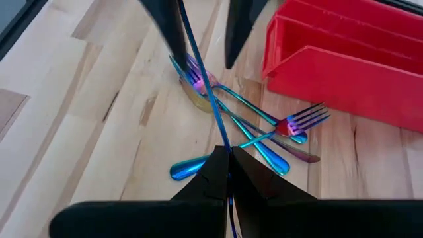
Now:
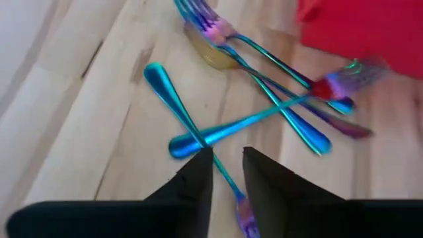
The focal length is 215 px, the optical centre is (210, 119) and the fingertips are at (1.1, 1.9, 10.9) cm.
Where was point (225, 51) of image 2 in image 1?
[210, 99]
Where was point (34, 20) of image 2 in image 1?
[65, 77]
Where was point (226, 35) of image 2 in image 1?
[211, 85]
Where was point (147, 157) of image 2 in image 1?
[154, 179]
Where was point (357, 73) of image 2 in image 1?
[309, 113]
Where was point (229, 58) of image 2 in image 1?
[213, 104]
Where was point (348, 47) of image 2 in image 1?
[302, 93]
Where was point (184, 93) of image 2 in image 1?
[181, 132]
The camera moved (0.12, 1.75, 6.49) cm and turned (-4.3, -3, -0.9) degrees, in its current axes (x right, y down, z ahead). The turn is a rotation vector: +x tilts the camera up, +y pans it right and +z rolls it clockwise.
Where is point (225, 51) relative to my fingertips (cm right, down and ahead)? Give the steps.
Same point in image 1: (210, 99)
Lens distortion: small
Corrected for the turn = (210, 99) rotated by (4.3, 3, 0.9) degrees = (222, 83)
Parallax in y = 83 - 51 = 32 px
Pixels from centre = 83 - 119 = -36 px
Depth = (focal length · move down - pixels from centre · move ahead) / parallax = (215 · 1.75 - (-36) · 6.49) / 32 = (376.25 - (-233.64)) / 32 = 609.89 / 32 = 19.1 cm
Right of the camera = (x - centre x) · depth / focal length = (225 - 210) · 19.1 / 215 = 1.3 cm
Down from the camera = (y - centre y) · depth / focal length = (51 - 119) · 19.1 / 215 = -6.0 cm
Offset = (right, down, depth) - fingertips = (1.3, -6.0, 19.1) - (1.1, 1.9, 10.9) = (0.2, -7.9, 8.2) cm
Between the fingers? no
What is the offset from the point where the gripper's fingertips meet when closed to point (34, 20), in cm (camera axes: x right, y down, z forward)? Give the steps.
Same point in image 1: (65, 77)
Lens distortion: small
Corrected for the turn = (65, 77) rotated by (4.3, 3, 0.9) degrees = (79, 59)
Parallax in x = 79 - 34 = 45 px
Pixels from centre = 79 - 210 = -131 px
Depth = (focal length · move right - pixels from centre · move ahead) / parallax = (215 · 0.12 - (-131) · 6.49) / 45 = (25.8 - (-850.19)) / 45 = 875.99 / 45 = 19.5 cm
Right of the camera ≈ -16.3 cm
Down from the camera ≈ -9.1 cm
Offset = (right, down, depth) - fingertips = (-16.3, -9.1, 19.5) - (1.1, 1.9, 10.9) = (-17.4, -11.0, 8.6) cm
Between the fingers? no
